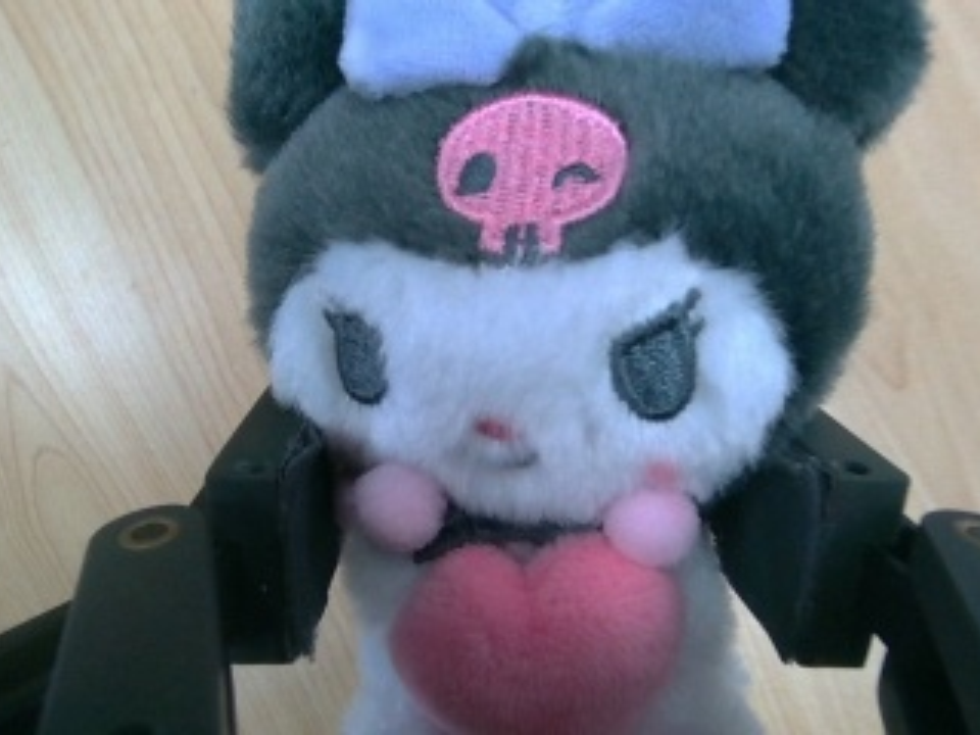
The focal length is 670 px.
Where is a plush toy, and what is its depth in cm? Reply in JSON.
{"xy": [565, 231], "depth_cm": 6.7}
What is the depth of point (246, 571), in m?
0.074
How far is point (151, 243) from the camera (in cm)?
23.8
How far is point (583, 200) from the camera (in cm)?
6.6
